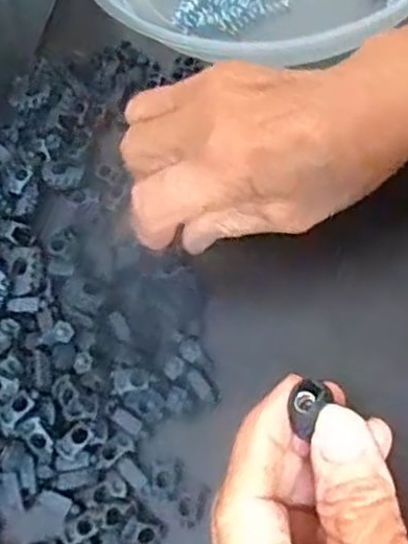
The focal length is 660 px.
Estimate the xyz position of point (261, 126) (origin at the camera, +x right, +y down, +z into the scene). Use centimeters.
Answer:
(2.1, -5.4, 24.0)

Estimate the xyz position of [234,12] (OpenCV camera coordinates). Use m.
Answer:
(0.016, -0.144, 0.350)

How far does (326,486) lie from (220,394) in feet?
0.279

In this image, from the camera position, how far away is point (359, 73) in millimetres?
249

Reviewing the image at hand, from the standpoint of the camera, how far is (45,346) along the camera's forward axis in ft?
0.985

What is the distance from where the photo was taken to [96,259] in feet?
1.044

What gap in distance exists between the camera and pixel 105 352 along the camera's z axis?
299 mm

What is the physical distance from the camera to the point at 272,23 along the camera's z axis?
34.7 centimetres

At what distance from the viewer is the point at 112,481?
28.3 cm

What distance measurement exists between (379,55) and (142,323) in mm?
153

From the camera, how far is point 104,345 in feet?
0.986

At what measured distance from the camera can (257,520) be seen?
20.2 cm

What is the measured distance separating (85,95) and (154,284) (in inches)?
4.56

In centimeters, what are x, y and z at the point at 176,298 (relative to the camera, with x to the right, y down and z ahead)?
(-1.1, 1.0, 30.5)

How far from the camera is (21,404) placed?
0.933 ft

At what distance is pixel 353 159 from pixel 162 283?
0.109 m
